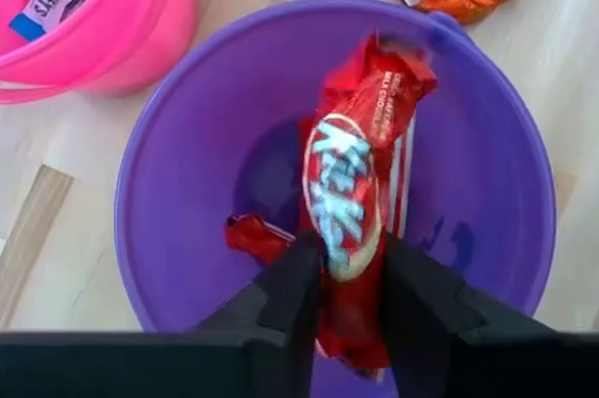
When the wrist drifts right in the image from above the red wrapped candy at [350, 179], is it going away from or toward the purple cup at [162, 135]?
away from
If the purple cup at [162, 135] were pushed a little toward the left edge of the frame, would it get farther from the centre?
yes
